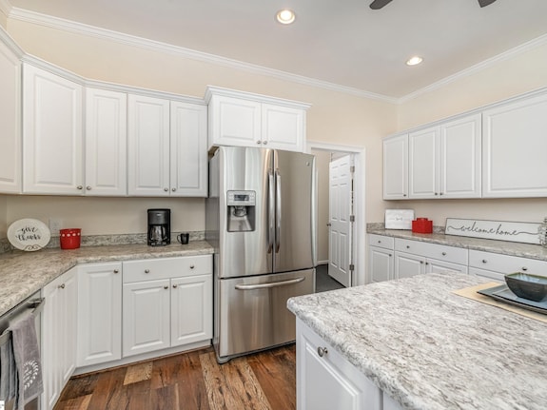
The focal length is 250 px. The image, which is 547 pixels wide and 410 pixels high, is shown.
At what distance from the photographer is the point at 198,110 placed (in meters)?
2.53

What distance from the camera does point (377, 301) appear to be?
104 centimetres

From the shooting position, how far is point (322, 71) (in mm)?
3104

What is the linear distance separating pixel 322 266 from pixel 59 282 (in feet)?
14.5

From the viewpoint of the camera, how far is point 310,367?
96cm

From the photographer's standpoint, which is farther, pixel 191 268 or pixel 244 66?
pixel 244 66

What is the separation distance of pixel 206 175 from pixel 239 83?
1241mm

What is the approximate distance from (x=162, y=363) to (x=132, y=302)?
577 millimetres

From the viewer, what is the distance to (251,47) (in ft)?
8.68

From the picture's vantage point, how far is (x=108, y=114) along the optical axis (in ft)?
7.43

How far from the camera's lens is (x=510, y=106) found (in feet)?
7.72

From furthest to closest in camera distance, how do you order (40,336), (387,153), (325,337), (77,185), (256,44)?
(387,153)
(256,44)
(77,185)
(40,336)
(325,337)

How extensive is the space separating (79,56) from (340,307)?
310 cm

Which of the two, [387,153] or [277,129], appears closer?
[277,129]

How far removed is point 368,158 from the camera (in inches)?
146

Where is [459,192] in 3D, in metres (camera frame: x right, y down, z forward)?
(2.10, -0.14, 2.79)

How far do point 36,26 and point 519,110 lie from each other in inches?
175

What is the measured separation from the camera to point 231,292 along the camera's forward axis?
84.2 inches

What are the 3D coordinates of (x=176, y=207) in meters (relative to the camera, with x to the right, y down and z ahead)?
(-1.02, 0.03, 2.71)

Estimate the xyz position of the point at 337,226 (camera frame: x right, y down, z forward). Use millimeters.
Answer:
(1082, 370, 4239)

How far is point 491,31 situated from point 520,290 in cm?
261

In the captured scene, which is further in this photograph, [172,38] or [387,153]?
[387,153]

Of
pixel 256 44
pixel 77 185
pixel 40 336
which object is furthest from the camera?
pixel 256 44
